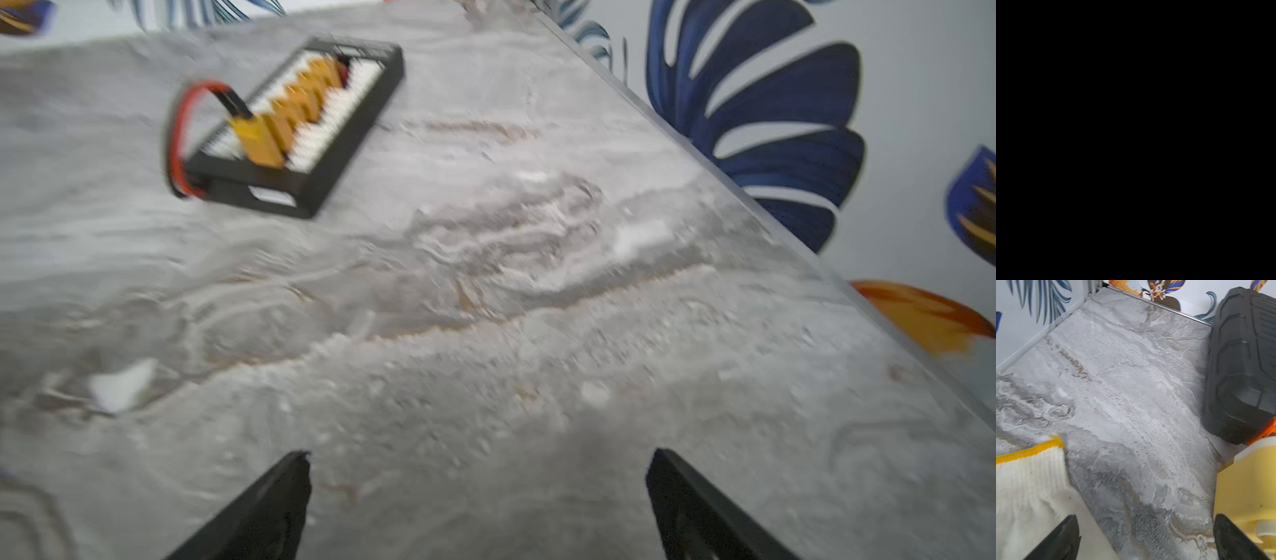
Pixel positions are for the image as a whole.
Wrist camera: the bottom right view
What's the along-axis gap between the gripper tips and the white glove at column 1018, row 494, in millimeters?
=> Something like 43 millimeters.
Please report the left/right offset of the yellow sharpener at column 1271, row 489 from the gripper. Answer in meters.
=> 0.08 meters to the right, approximately.
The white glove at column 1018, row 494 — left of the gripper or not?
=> Yes
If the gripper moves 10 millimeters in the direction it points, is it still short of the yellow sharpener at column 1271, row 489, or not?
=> Yes
